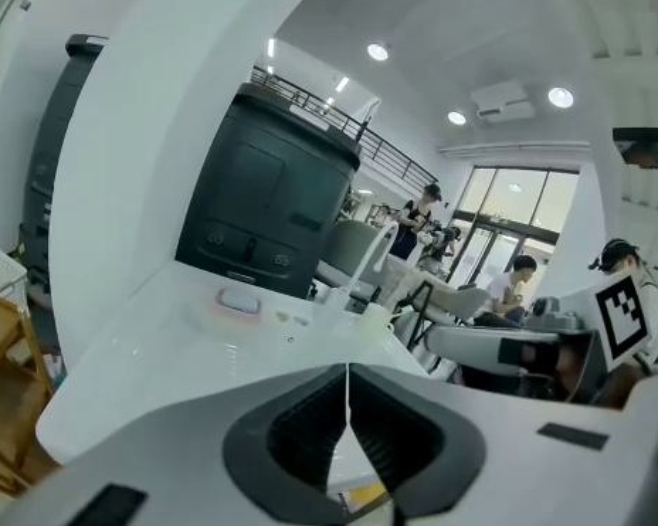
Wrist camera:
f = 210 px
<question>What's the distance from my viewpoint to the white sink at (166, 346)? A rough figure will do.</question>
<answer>1 ft</answer>
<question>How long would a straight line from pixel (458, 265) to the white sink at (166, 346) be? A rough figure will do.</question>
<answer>20 ft</answer>
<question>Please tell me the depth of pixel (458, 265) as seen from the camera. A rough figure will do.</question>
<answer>17 ft</answer>
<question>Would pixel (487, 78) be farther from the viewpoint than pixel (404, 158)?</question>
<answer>No</answer>
